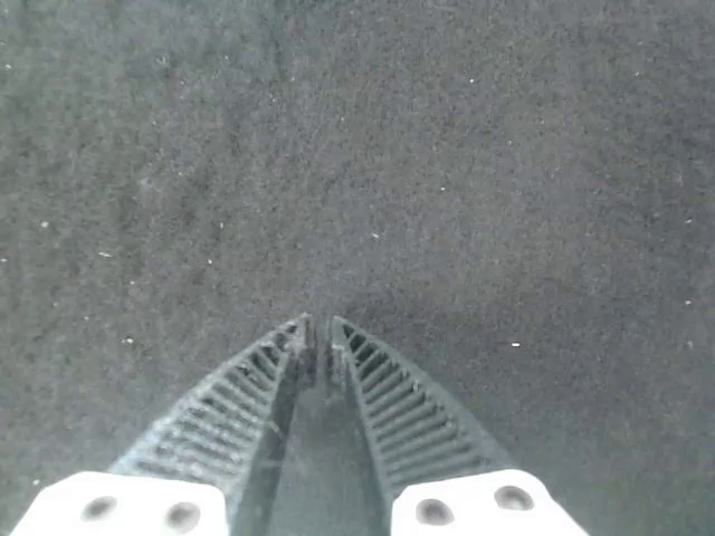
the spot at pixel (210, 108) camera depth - 15.1 cm
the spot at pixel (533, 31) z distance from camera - 15.0 cm
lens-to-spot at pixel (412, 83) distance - 15.0 cm
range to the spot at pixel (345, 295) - 14.7 cm
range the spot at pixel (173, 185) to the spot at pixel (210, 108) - 2.5 cm
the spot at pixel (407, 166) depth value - 14.9 cm
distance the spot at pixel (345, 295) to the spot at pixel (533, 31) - 9.5 cm
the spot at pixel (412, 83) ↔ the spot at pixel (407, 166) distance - 2.5 cm
